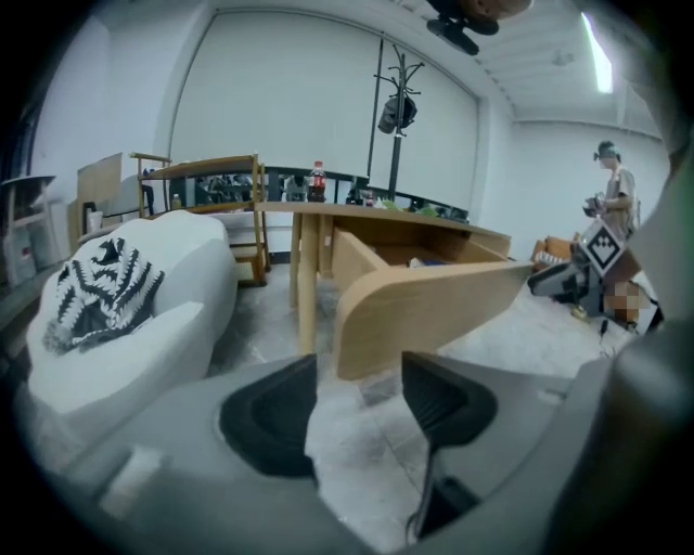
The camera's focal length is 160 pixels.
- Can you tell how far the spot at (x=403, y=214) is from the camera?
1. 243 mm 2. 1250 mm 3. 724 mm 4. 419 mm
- 1
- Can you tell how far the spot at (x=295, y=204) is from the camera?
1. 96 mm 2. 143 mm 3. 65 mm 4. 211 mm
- 4
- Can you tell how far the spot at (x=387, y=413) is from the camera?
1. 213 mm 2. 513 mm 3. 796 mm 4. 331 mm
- 4
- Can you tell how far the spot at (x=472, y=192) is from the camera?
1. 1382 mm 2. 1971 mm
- 2
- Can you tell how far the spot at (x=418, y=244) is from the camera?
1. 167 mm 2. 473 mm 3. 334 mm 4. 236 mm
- 2
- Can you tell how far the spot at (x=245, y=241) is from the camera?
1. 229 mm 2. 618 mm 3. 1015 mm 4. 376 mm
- 3
